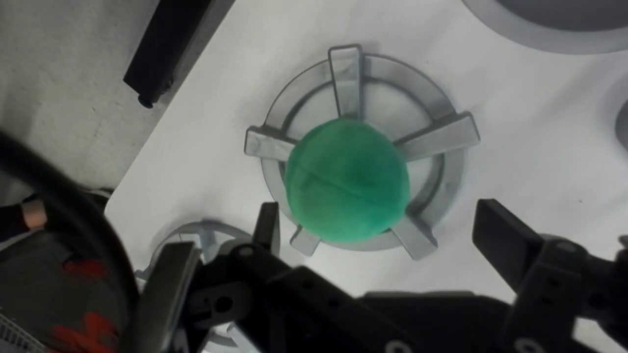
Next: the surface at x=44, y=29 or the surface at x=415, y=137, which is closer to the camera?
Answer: Of the surface at x=44, y=29 and the surface at x=415, y=137, the camera is closer to the surface at x=415, y=137.
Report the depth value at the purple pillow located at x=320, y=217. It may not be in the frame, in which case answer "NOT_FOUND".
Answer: NOT_FOUND
